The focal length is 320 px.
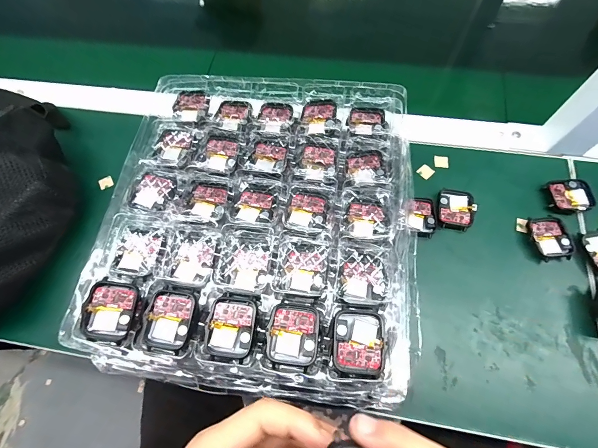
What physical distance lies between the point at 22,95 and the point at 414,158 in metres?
0.560

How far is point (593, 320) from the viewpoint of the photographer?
0.993ft

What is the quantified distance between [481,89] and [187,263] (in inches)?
17.15

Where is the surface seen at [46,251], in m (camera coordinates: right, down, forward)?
(-0.269, 0.029, 0.337)

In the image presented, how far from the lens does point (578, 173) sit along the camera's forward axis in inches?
14.12

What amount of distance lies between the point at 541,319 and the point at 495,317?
4.5 cm

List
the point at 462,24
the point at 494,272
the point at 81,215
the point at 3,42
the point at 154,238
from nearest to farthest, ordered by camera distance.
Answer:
the point at 154,238 → the point at 494,272 → the point at 81,215 → the point at 3,42 → the point at 462,24

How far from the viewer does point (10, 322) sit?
13.07 inches

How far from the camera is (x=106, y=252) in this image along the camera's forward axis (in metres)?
0.278

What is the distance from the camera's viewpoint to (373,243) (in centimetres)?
26.6

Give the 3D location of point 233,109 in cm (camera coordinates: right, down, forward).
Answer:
(-7.2, -12.7, 34.9)

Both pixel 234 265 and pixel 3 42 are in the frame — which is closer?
pixel 234 265

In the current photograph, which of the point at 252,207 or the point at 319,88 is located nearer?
the point at 252,207

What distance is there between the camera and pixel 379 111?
0.330 m

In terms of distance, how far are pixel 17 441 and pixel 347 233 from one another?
1.208 meters

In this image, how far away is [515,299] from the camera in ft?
1.030

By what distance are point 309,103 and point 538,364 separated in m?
0.336

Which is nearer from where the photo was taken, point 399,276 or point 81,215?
point 399,276

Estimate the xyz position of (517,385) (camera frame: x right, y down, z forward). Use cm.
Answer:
(19.8, 14.6, 28.6)

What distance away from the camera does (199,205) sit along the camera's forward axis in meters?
0.296

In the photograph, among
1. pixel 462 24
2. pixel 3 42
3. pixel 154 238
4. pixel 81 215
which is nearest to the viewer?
pixel 154 238

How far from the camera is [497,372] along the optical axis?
0.952 feet
